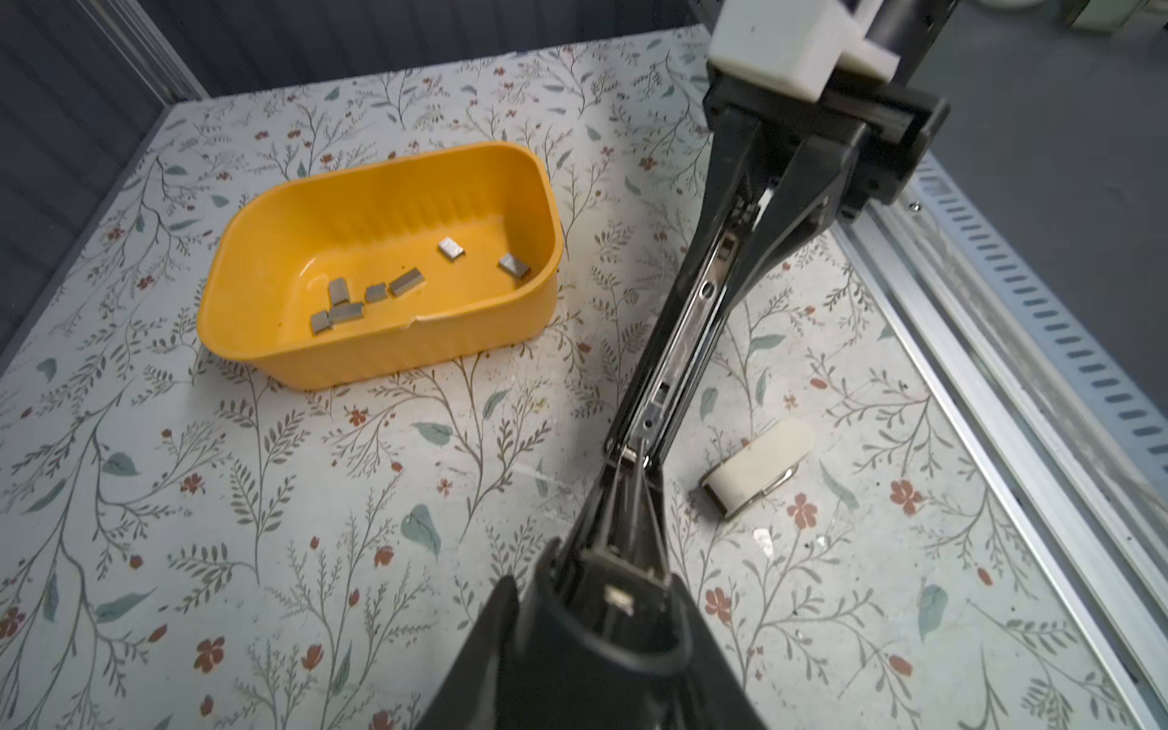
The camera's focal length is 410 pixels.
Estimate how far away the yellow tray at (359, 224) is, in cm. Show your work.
Real size ~ 16.7 cm
Opposite edges: (355, 168), (399, 370)
Size in pixels = sqrt((399 - 355)**2 + (370 - 168)**2) = 207 px
Distance from the camera = focal length * real size / size in pixels = 410 * 16.7 / 207 = 33.1 cm
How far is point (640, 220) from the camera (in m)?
0.379
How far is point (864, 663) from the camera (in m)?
0.211
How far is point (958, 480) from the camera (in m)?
0.252
